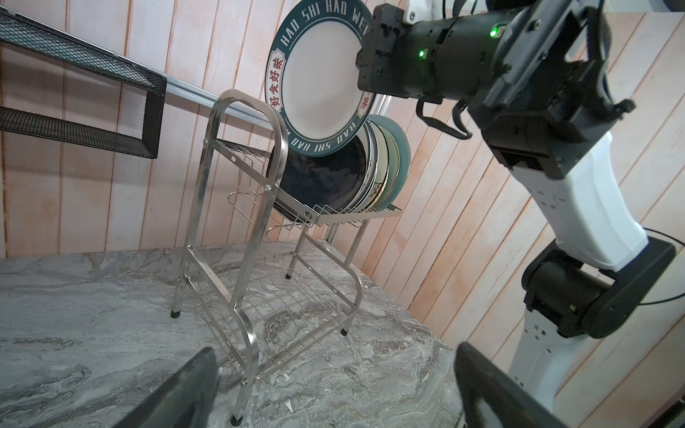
- the depth at the surface at 105,407? [millimeters] Tell me briefly.
- Maybe 317 millimeters.
- What is the distance between the camera and the surface at 453,401? [millimeters] Tell me briefly.
- Maybe 566 millimeters.
- What's the distance to the surface at 199,93 from the camera position? [millimeters] Tell me briefly.
- Looks like 530 millimeters.
- Compare the depth of the surface at 249,128 and the surface at 192,105. Which is farther? Tell me briefly.
- The surface at 249,128 is further.
- Quick one: depth of the surface at 173,223? [millimeters] Tell me briefly.
- Around 646 millimeters.
- camera to the surface at 356,321 distance pls
[millimeters] Tell me briefly.
- About 678 millimeters.
